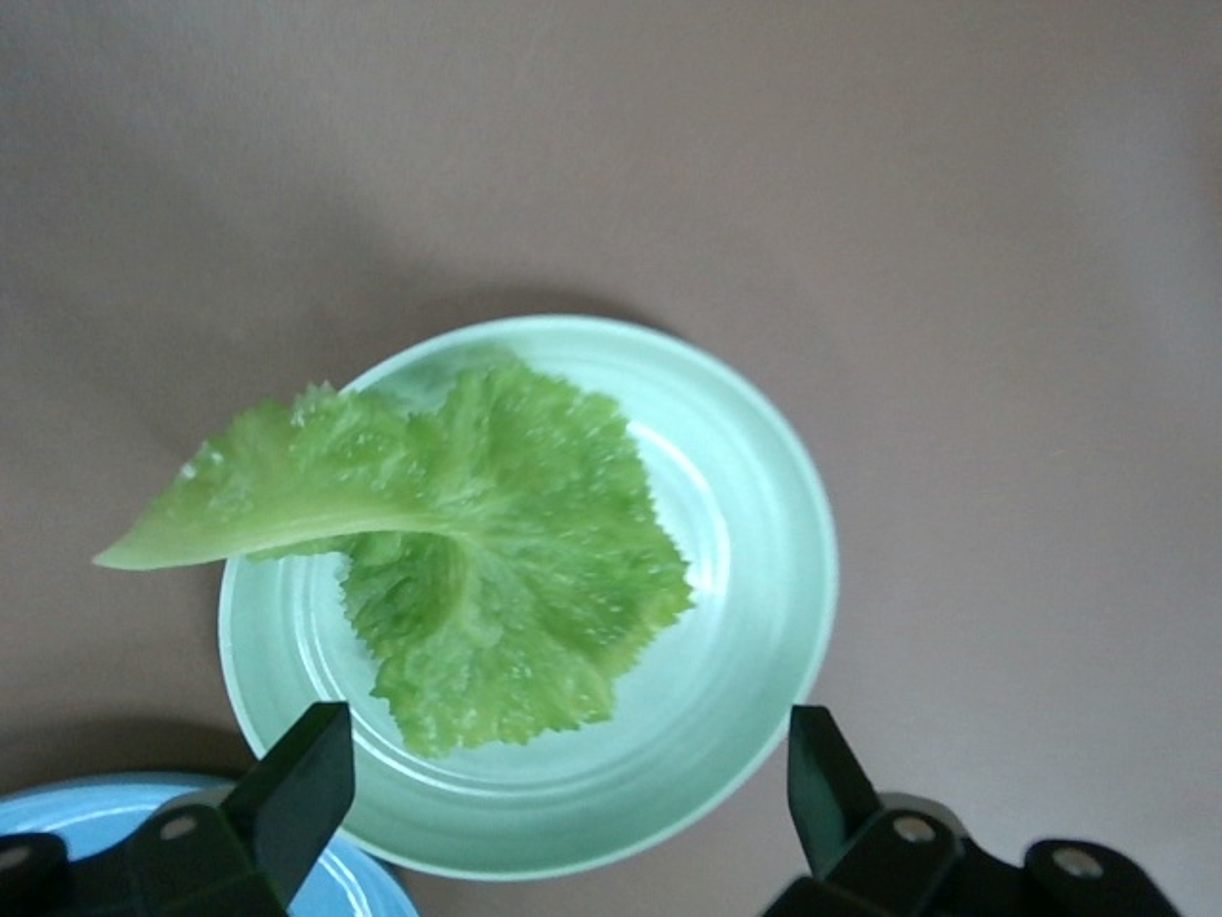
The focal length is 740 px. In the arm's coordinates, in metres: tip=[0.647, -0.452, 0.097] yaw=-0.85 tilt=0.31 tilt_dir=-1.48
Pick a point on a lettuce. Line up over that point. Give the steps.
Lettuce: pixel (516, 574)
Spot straight below the gripper: (522, 597)
Error right in the image ≈ -0.001 m
Error up in the image ≈ 0.008 m
Image right, in the arm's axes = (cos(yaw), sin(yaw)) = (cos(-0.85), sin(-0.85)) = (0.660, -0.751)
Image up, in the arm's axes = (-sin(yaw), cos(yaw)) = (0.751, 0.660)
Move = error right × image right + error up × image up = -0.001 × (0.660, -0.751) + 0.008 × (0.751, 0.660) = (0.005, 0.006) m
New position = tip + move = (0.647, -0.452) + (0.005, 0.006) = (0.652, -0.446) m
Distance to move = √(0.005² + 0.006²) = 0.008 m
Lined up to begin with (within 0.02 m)? 0.008 < 0.02, so yes
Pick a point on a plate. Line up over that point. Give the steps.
Plate: pixel (562, 803)
Spot straight below the gripper: (522, 597)
Error right in the image ≈ 0.011 m
Error up in the image ≈ -0.090 m
Image right, in the arm's axes = (cos(yaw), sin(yaw)) = (cos(-0.85), sin(-0.85)) = (0.660, -0.751)
Image up, in the arm's axes = (-sin(yaw), cos(yaw)) = (0.751, 0.660)
Move = error right × image right + error up × image up = 0.011 × (0.660, -0.751) + (-0.090) × (0.751, 0.660) = (-0.060, -0.068) m
New position = tip + move = (0.647, -0.452) + (-0.060, -0.068) = (0.587, -0.520) m
Distance to move = √((-0.060)² + (-0.068)²) = 0.091 m
Lined up to begin with (within 0.02 m)? 0.091 ≥ 0.02, so no
